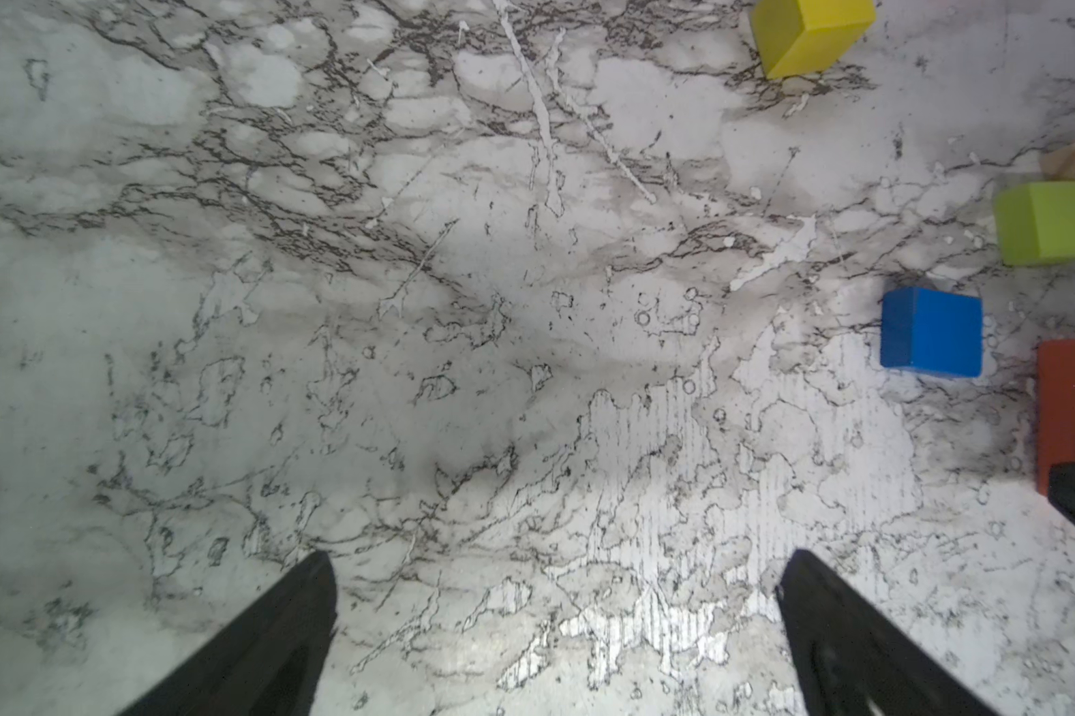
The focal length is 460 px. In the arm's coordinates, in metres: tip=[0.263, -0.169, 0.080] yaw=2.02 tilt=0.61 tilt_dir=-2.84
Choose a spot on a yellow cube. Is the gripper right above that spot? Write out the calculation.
Yellow cube: pixel (811, 16)
Where the gripper would land: (528, 495)
Error right in the image: about 0.102 m
Error up in the image: about 0.166 m
Image right, in the arm's axes = (cos(yaw), sin(yaw)) = (cos(2.02), sin(2.02)) = (-0.434, 0.901)
Image up, in the arm's axes = (-sin(yaw), cos(yaw)) = (-0.901, -0.434)
Move = error right * image right + error up * image up = 0.102 * (-0.434, 0.901) + 0.166 * (-0.901, -0.434) = (-0.194, 0.020) m
New position = tip + move = (0.263, -0.169) + (-0.194, 0.020) = (0.069, -0.149) m
Distance to move = sqrt((-0.194)^2 + 0.020^2) = 0.195 m
Lined up (within 0.02 m)? 0.195 >= 0.02, so no
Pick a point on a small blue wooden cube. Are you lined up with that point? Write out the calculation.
Small blue wooden cube: pixel (929, 319)
Where the gripper would land: (528, 495)
Error right in the image: about 0.152 m
Error up in the image: about 0.061 m
Image right, in the arm's axes = (cos(yaw), sin(yaw)) = (cos(2.02), sin(2.02)) = (-0.434, 0.901)
Image up, in the arm's axes = (-sin(yaw), cos(yaw)) = (-0.901, -0.434)
Move = error right * image right + error up * image up = 0.152 * (-0.434, 0.901) + 0.061 * (-0.901, -0.434) = (-0.121, 0.110) m
New position = tip + move = (0.263, -0.169) + (-0.121, 0.110) = (0.142, -0.059) m
Distance to move = sqrt((-0.121)^2 + 0.110^2) = 0.164 m
Lined up (within 0.02 m)? 0.164 >= 0.02, so no
